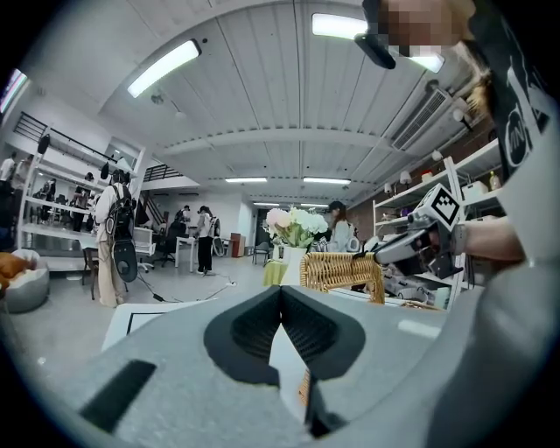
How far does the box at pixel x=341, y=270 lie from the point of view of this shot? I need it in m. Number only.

0.204

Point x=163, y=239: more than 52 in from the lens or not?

Yes.

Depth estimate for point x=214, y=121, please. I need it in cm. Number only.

195.5

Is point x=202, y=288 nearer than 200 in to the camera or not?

Yes.

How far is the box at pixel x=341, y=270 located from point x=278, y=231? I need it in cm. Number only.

25.9

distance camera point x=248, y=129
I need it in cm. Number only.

222.6

